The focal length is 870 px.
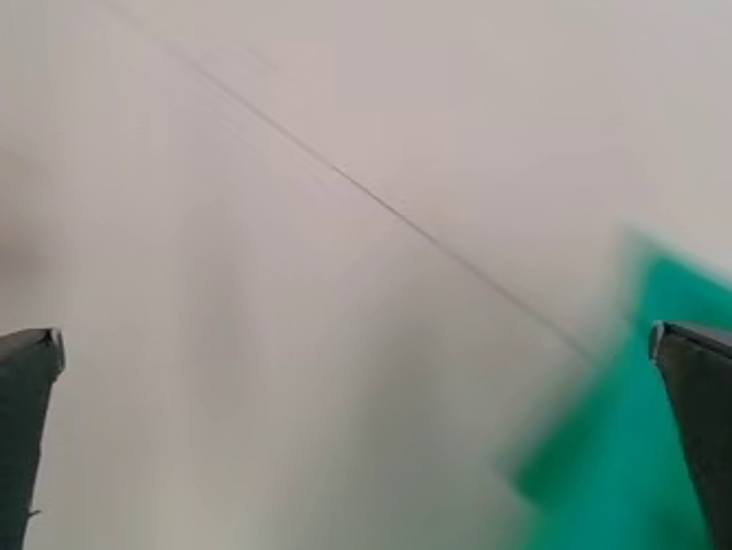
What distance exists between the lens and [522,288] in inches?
12.12

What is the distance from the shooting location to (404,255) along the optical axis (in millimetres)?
304

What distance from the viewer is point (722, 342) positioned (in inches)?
3.50

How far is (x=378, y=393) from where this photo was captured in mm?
256

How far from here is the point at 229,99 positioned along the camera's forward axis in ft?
1.13

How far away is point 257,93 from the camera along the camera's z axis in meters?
0.35

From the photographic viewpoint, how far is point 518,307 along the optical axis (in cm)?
30.0

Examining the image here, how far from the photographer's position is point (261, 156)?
325 mm
